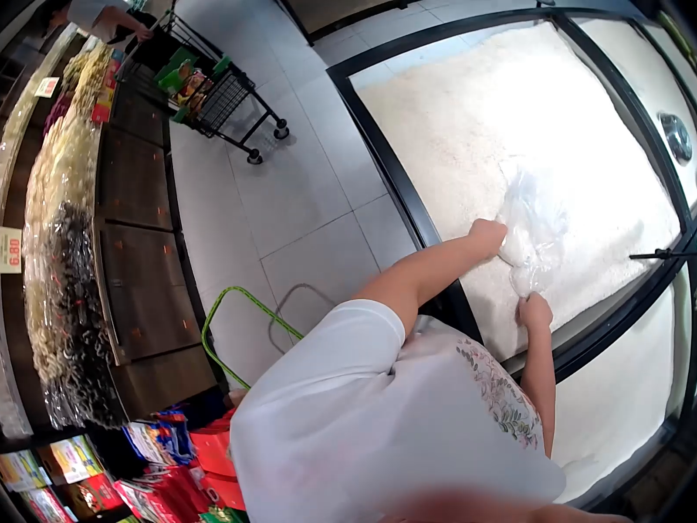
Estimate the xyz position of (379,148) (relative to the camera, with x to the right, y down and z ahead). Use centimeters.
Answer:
(6.0, -21.5, 48.0)

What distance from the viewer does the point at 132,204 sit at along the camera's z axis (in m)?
1.197

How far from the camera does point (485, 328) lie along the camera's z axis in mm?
530

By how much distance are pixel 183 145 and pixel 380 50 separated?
5.945 feet

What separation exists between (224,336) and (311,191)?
3.474ft

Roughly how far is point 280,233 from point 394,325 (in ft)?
4.089

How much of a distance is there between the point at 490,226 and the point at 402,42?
0.469 metres

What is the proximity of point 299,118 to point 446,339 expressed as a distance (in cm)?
155.7

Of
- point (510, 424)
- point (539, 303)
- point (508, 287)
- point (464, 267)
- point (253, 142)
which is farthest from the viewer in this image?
point (253, 142)

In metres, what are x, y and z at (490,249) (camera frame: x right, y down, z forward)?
(0.255, -0.020, 0.434)

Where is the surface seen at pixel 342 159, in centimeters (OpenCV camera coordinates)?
(-2.9, -53.4, 134.5)

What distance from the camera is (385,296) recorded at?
0.984 ft

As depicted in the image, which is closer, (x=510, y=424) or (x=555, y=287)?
(x=510, y=424)

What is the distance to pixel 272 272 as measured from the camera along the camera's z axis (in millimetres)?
1432

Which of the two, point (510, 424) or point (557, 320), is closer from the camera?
point (510, 424)

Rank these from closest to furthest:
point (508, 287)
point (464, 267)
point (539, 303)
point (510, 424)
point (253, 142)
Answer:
point (510, 424), point (464, 267), point (539, 303), point (508, 287), point (253, 142)

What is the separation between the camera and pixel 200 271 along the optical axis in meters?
1.596

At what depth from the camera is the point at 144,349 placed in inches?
39.38

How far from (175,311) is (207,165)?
3.260 ft

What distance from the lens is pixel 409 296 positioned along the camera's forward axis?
308 millimetres

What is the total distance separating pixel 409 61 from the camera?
0.539 metres

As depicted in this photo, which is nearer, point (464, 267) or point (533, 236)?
point (464, 267)

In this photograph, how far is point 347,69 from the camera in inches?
19.77
